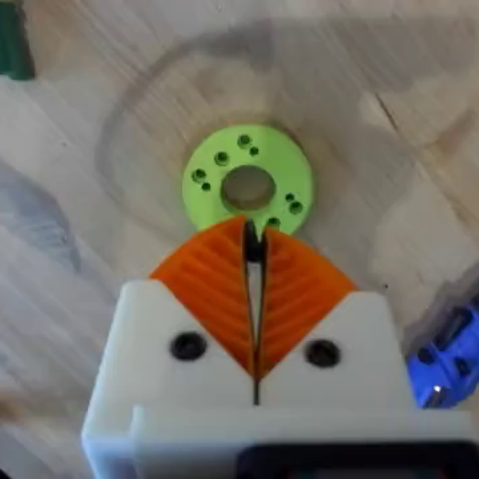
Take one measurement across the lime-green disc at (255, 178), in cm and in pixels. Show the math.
Physical size ≈ 8.4 cm
Endpoints: (184, 178), (312, 178)
Apparent size = 312 - 184 = 128 px
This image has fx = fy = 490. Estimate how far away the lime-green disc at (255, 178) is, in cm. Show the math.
Distance = focal length * physical size / apparent size = 490 * 8.4 / 128 = 32.2 cm
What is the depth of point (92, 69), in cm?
31.6
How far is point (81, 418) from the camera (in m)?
0.423
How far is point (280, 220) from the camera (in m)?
0.333
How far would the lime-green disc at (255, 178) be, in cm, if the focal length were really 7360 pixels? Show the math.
Distance = focal length * physical size / apparent size = 7360 * 8.4 / 128 = 483.0 cm
